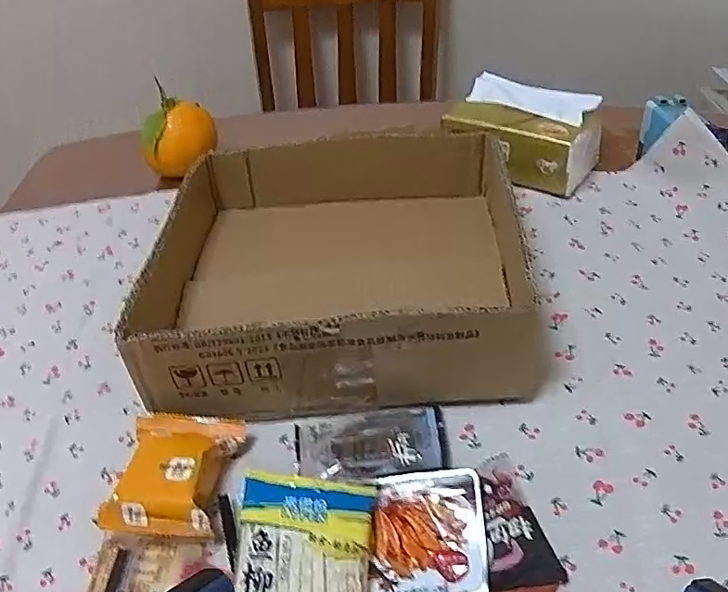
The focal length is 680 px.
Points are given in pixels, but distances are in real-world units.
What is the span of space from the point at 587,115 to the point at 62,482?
549mm

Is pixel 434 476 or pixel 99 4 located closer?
pixel 434 476

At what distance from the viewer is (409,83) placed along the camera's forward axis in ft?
4.540

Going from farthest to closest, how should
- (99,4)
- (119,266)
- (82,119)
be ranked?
(82,119), (99,4), (119,266)

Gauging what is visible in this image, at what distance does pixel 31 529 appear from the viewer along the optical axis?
383 millimetres

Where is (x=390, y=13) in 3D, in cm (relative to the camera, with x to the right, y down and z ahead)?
(3.8, -56.2, 129.0)

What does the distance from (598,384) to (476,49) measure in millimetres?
1125

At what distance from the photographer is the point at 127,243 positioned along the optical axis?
2.033 ft

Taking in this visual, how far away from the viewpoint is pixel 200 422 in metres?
0.412

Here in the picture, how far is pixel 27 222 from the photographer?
2.240 feet

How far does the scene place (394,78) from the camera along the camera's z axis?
135.5 cm

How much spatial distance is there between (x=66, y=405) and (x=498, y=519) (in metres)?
0.314

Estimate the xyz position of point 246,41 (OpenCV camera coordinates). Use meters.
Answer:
(-0.260, -0.548, 1.397)

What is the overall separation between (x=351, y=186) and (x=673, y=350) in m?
0.305

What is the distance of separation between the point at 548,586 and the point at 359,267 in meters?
0.297

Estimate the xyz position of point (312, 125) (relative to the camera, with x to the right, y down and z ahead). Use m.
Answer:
(-0.061, -0.196, 0.780)

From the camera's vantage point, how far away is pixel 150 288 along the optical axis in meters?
0.448

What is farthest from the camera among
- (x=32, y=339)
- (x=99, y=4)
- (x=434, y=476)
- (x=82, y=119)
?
(x=82, y=119)

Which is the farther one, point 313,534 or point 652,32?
point 652,32

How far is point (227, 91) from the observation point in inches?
57.87

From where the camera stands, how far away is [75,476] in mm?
414

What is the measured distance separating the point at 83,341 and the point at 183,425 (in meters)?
0.162

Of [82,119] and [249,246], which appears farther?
[82,119]
